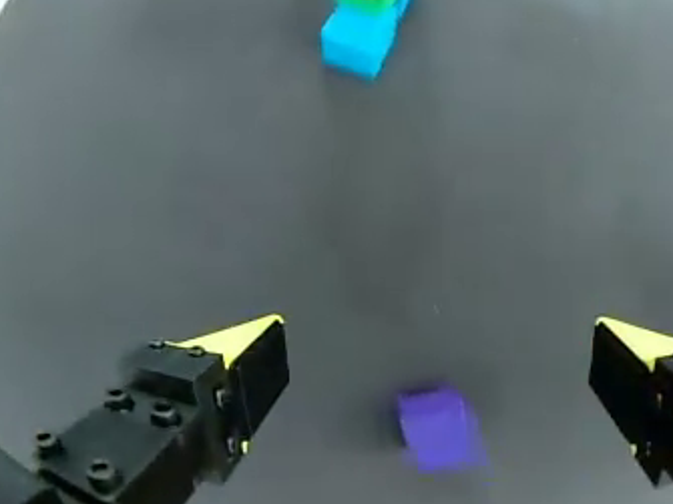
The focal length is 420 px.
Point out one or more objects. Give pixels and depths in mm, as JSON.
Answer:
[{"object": "purple cube", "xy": [436, 428], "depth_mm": 172}]

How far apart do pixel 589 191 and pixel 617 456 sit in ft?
0.541

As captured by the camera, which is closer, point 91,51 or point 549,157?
point 549,157

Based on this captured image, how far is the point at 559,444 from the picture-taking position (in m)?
0.195

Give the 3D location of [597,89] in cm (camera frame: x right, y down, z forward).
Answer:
(15.4, -9.4, 20.3)

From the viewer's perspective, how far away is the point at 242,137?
0.215 metres

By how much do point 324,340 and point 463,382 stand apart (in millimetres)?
72

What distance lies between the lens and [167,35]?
223 mm

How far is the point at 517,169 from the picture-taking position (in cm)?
20.5

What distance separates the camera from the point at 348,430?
204 mm

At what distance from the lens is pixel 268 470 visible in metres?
0.205

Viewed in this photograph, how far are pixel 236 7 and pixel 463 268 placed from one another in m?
0.200

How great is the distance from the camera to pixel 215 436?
0.263ft

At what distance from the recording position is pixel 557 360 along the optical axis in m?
0.198

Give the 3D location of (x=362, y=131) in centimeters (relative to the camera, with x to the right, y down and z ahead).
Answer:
(1.3, -6.2, 21.1)

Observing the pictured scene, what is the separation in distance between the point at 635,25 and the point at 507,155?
150 millimetres

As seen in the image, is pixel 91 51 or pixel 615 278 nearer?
pixel 615 278
